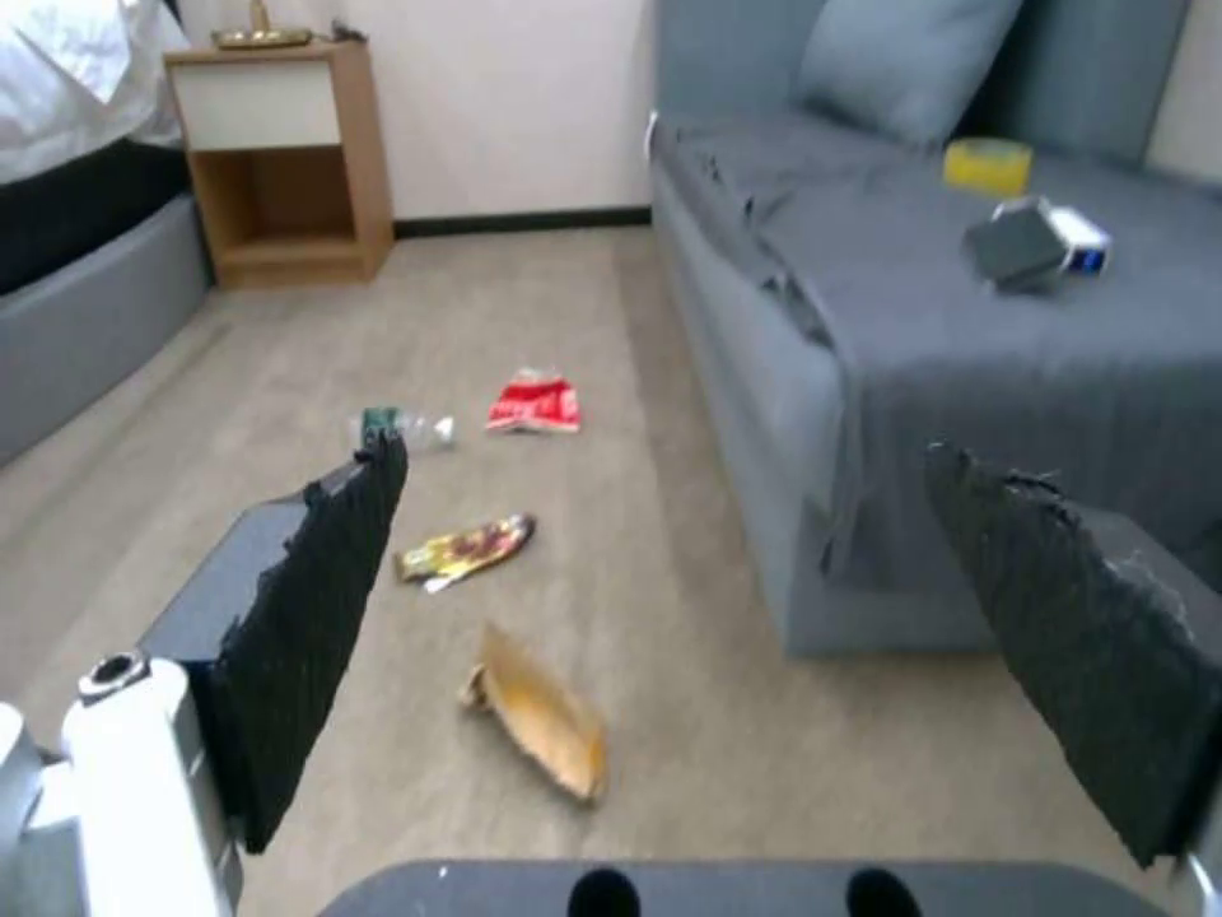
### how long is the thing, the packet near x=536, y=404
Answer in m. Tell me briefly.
Somewhere around 0.155 metres.

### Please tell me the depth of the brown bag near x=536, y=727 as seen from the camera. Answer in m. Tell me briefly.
Approximately 0.651 metres.

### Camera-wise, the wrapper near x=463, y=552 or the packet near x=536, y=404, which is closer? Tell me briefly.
The closer one is the wrapper.

